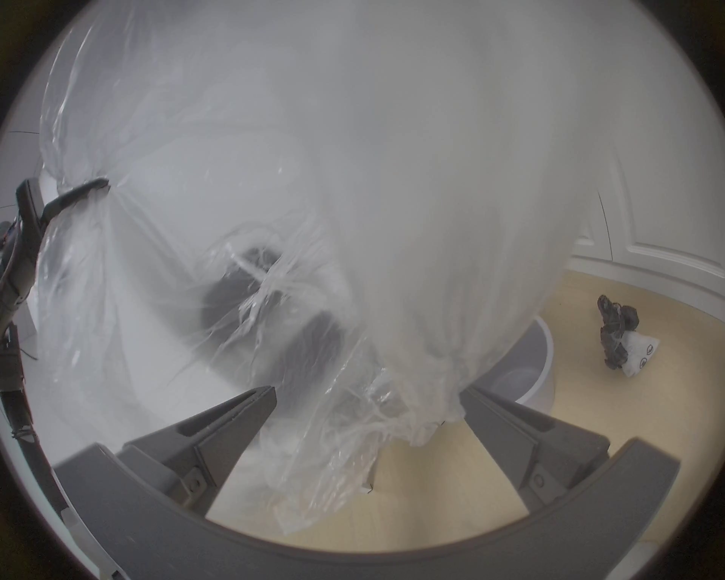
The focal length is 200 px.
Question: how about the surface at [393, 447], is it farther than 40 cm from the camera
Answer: yes

